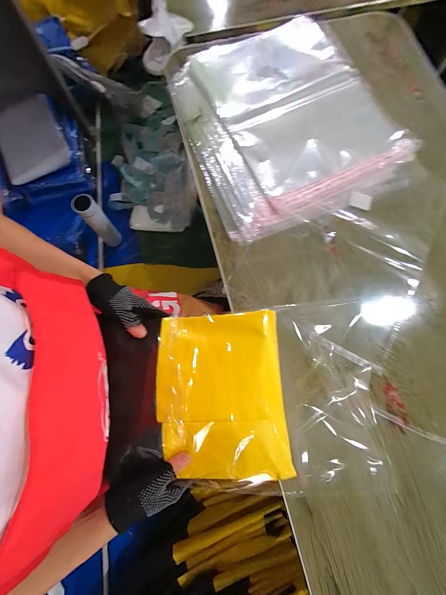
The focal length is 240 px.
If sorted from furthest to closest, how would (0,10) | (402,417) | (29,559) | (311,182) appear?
(0,10) → (311,182) → (402,417) → (29,559)

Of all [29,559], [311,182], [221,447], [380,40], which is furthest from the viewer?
[380,40]

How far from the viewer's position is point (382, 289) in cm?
43.9

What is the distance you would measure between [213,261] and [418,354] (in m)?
0.688

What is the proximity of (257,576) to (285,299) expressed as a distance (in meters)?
0.638

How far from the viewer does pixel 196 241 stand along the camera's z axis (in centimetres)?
94.8

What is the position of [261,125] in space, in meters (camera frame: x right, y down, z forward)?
(0.080, -0.356, 0.524)

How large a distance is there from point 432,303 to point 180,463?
0.496 m

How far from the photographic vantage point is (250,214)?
1.521 feet

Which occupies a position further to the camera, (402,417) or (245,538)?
(245,538)

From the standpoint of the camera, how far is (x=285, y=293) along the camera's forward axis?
1.391 feet

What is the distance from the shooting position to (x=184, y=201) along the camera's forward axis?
100.3 cm

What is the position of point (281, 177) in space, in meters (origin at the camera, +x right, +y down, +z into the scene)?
(0.116, -0.235, 0.493)

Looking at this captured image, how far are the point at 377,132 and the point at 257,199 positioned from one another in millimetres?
295

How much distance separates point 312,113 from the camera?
1.765 feet

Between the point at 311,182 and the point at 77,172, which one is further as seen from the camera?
the point at 77,172

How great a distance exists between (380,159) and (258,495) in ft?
2.748

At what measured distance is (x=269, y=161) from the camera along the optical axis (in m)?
0.490

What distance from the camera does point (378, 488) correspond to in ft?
1.123

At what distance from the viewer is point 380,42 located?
637mm

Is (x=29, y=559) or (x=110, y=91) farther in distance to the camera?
(x=110, y=91)

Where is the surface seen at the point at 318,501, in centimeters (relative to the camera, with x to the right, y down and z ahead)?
(14.4, 30.7, 34.2)

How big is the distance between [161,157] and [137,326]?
2.994 ft
